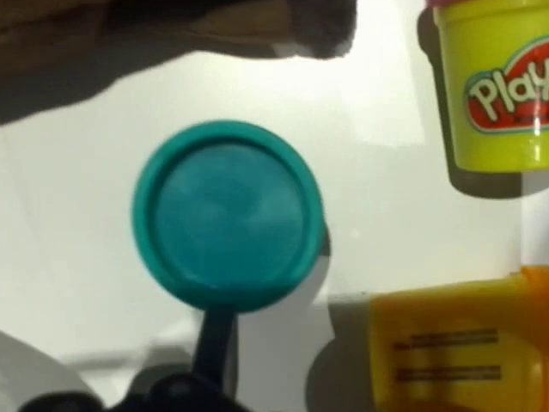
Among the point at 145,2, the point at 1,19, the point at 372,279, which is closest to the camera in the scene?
the point at 1,19

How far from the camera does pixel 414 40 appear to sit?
0.694ft

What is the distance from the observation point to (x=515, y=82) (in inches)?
6.74

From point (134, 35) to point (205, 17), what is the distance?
0.085 ft

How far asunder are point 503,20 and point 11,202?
0.171 meters

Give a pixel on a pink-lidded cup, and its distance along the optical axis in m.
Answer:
(523, 72), 0.170 m

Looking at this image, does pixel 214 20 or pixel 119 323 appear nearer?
pixel 214 20

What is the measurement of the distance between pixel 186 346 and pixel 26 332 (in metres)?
0.059

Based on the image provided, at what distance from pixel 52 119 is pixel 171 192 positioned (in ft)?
0.243

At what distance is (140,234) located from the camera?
17.1 centimetres

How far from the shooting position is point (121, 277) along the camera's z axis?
22.5cm

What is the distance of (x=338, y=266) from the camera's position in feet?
0.718

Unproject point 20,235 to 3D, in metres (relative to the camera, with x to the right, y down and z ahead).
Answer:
(-0.091, 0.011, 0.227)

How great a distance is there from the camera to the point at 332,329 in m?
0.221

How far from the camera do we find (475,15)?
170mm

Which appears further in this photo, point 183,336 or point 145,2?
point 183,336

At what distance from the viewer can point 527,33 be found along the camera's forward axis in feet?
0.547

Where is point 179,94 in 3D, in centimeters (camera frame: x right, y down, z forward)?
(-3.3, -3.8, 21.9)

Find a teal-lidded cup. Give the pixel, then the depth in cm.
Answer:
(228,217), 17.3 cm
